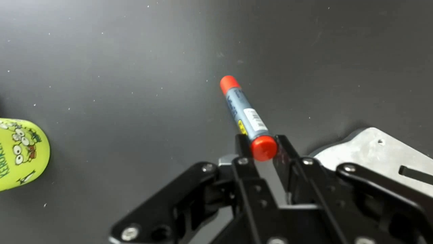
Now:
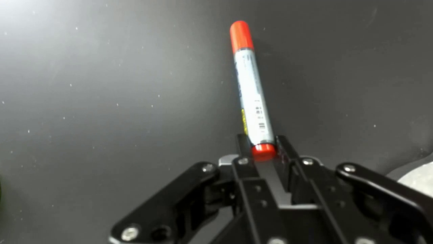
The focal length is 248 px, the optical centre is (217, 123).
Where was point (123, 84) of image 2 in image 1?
[136, 78]
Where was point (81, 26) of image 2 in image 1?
[105, 33]
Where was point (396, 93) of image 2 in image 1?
[327, 95]
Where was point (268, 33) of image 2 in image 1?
[242, 46]
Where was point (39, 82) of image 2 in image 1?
[75, 73]
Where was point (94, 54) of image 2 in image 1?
[115, 54]
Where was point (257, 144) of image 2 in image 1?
moved
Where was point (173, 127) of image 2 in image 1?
[171, 111]
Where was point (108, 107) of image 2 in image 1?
[125, 94]
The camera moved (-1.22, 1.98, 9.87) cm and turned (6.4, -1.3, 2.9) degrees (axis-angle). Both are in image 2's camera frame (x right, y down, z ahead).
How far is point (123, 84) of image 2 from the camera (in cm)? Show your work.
Match in image 1: (136, 78)
Lens distortion: small
Without the rotation = (136, 78) rotated by (-6.4, 1.3, -2.9) degrees = (142, 110)
Shift in y = 110 - 84 = 26 px
Pixels from centre = 110 - 123 = -13 px
Depth = (focal length * move down - pixels from centre * move ahead) / shift = (248 * 1.98 - (-13) * 9.87) / 26 = (491.04 - (-128.31)) / 26 = 619.35 / 26 = 23.8 cm
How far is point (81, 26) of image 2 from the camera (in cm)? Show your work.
Match in image 1: (105, 33)
Lens distortion: small
Without the rotation = (105, 33) rotated by (-6.4, 1.3, -2.9) degrees = (112, 69)
Shift in y = 69 - 26 = 43 px
Pixels from centre = 69 - 123 = -54 px
Depth = (focal length * move down - pixels from centre * move ahead) / shift = (248 * 1.98 - (-54) * 9.87) / 43 = (491.04 - (-532.98)) / 43 = 1024.02 / 43 = 23.8 cm
